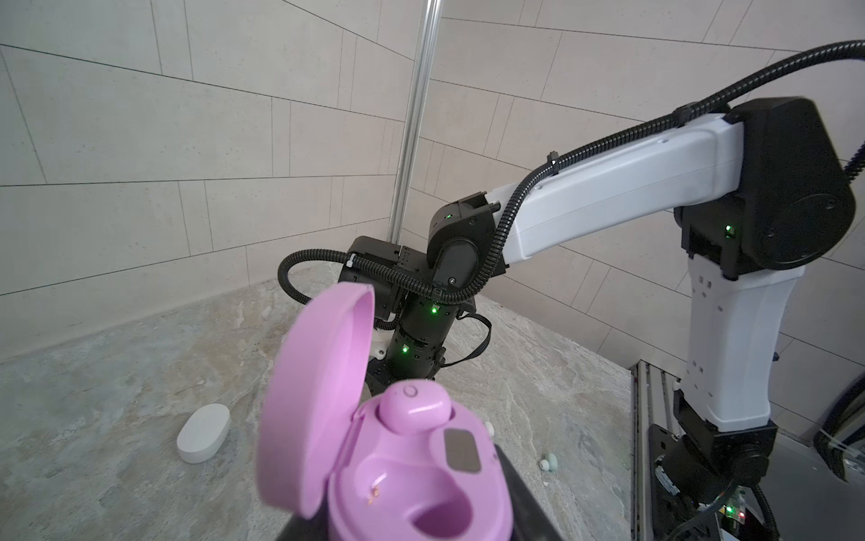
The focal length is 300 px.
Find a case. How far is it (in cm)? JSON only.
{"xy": [412, 468], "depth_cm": 6.9}
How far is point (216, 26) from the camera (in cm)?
43.5
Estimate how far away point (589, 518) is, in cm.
36.3
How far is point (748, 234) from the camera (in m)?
0.247
